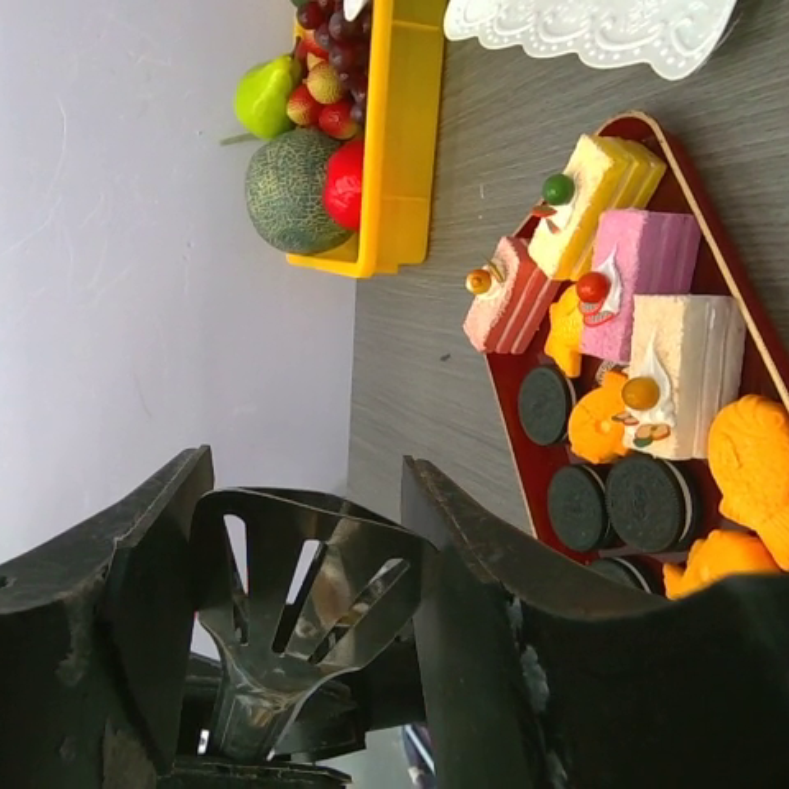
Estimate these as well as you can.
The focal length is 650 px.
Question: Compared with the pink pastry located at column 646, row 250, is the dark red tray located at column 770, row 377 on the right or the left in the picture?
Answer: right

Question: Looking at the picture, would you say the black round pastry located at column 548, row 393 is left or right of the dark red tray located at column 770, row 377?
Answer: left

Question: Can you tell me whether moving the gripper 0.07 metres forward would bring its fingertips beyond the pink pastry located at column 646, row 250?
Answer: no

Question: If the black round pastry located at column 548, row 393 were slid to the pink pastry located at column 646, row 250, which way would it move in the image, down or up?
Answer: up

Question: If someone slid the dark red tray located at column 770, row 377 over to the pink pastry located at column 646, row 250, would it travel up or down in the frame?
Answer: up

